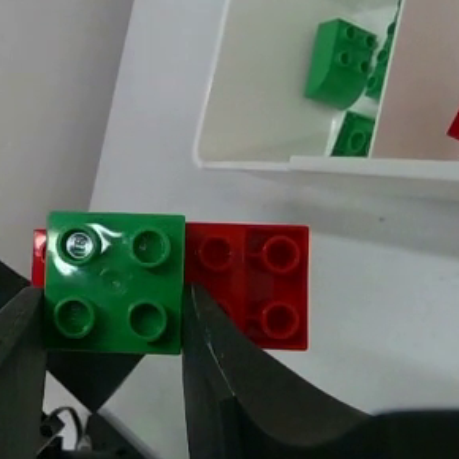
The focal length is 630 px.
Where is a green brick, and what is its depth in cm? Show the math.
Pixel: (114, 280)
Opposite edges: (111, 354), (116, 213)
Apparent size = √((116 − 111)² + (354 − 213)²) = 141 px
Physical size ≈ 3.1 cm
Distance = focal length × physical size / apparent size = 630 × 3.1 / 141 = 13.9 cm
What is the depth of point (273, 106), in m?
0.388
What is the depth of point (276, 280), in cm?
15.3
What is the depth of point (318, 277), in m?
0.392
